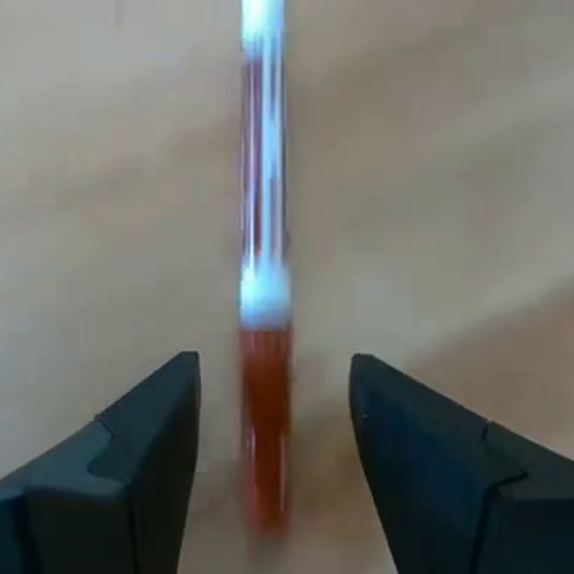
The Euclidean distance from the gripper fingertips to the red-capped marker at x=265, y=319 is 15 mm.
